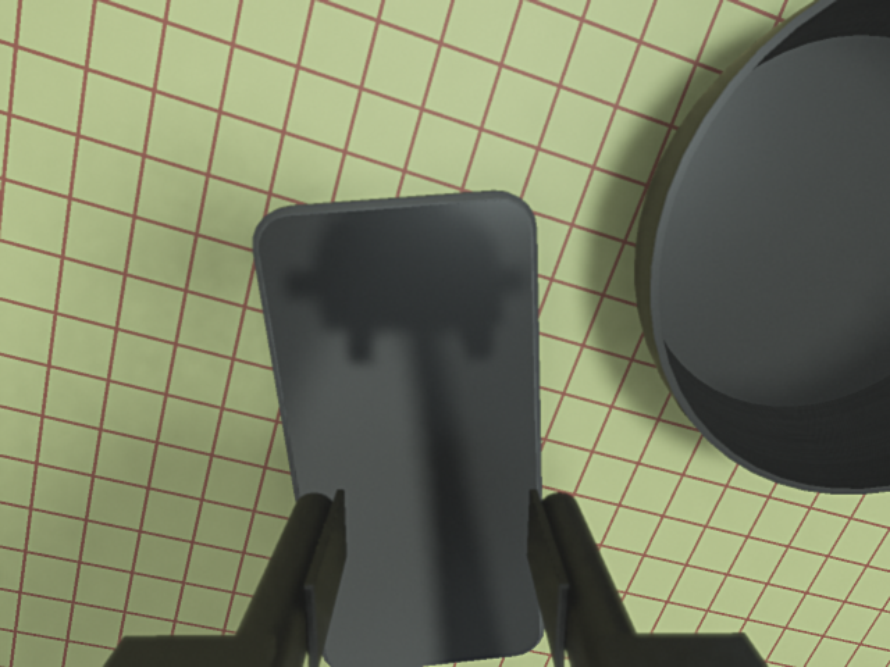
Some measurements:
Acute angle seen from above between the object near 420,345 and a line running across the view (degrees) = 86°
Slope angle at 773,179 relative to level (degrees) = 0°
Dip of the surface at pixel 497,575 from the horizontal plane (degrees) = 0°
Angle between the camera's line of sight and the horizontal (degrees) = 72°
